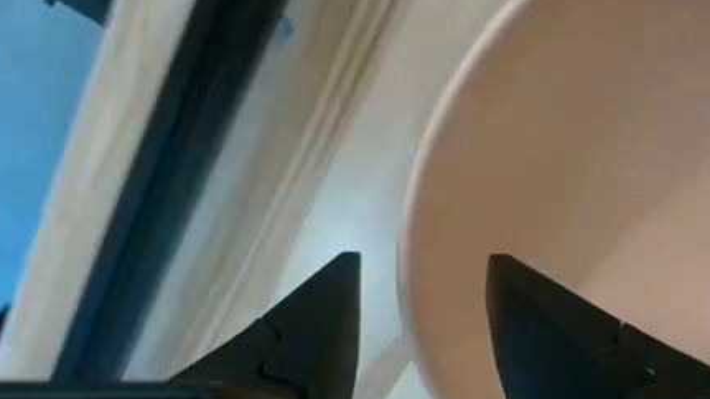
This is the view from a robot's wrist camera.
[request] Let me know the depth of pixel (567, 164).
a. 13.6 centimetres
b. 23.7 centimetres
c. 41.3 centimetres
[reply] a
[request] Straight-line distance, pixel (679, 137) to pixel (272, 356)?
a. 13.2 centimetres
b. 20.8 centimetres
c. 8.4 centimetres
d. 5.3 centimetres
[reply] a
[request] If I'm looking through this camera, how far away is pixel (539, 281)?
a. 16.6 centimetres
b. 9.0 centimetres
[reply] b
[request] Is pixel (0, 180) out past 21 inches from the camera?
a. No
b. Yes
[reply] b
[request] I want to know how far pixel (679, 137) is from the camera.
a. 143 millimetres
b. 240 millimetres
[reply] a
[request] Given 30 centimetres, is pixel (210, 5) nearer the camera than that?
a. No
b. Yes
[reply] b
